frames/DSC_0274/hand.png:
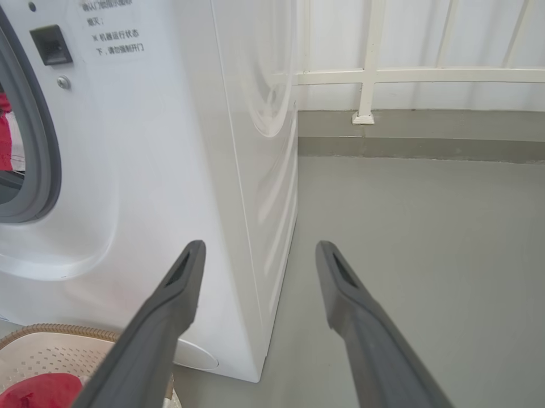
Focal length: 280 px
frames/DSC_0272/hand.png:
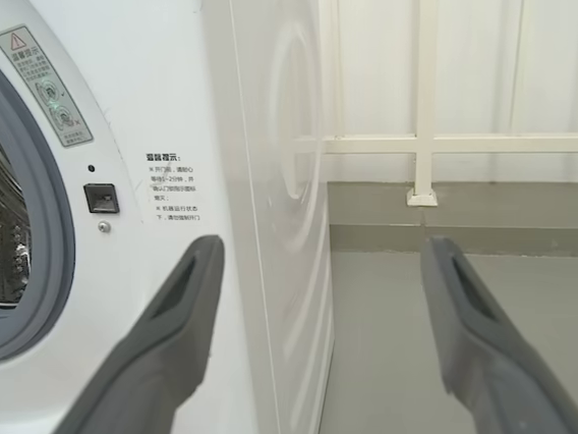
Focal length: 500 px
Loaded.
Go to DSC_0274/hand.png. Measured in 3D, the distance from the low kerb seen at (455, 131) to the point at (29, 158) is 102.7 centimeters.
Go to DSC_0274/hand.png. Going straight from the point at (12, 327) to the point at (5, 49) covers 59.4 centimeters.
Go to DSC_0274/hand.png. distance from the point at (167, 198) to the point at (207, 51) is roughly 9.4 centimeters
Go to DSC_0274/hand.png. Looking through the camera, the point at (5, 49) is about 15.3 centimeters away.
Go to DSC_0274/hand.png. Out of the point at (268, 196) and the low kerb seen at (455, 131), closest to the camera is the point at (268, 196).
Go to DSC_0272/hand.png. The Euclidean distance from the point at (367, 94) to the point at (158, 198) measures 90.8 centimeters.
